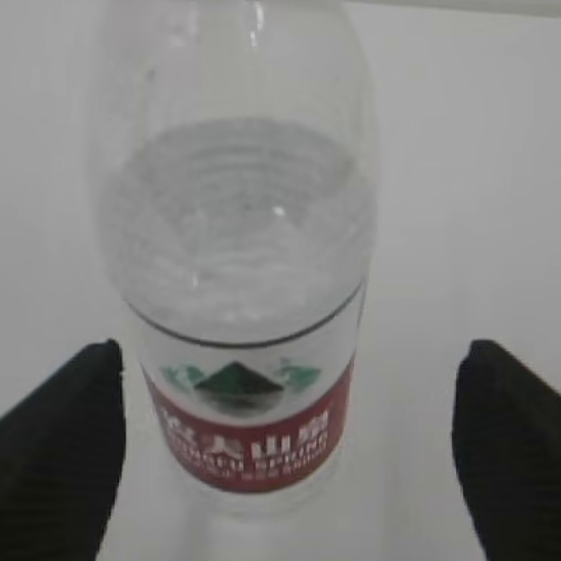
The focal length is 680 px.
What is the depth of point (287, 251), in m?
0.137
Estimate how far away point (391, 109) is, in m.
0.390
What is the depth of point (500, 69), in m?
0.414
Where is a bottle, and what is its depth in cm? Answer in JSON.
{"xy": [235, 139], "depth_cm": 37.3}
